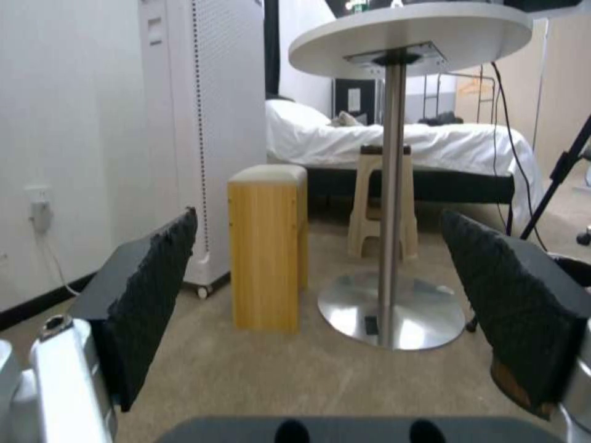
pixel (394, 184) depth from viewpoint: 1.062 meters.
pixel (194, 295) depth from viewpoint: 1.269 meters.
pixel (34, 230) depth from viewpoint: 1.133 meters.
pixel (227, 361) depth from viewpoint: 0.893 meters.
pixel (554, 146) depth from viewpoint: 4.826 meters.
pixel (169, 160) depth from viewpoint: 1.183 meters.
